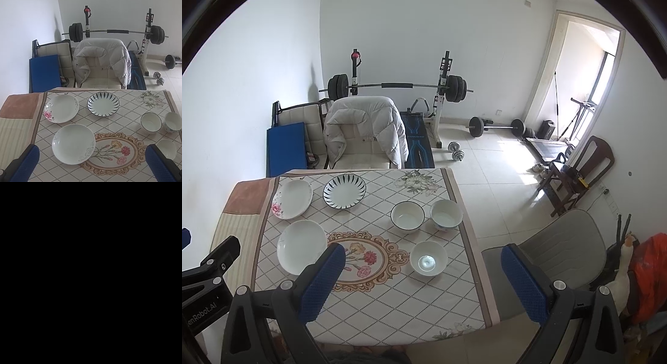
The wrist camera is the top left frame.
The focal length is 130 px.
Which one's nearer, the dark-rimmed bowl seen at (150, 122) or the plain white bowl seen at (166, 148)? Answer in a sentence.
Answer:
I'd say the plain white bowl.
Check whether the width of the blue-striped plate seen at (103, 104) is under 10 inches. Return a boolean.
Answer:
True
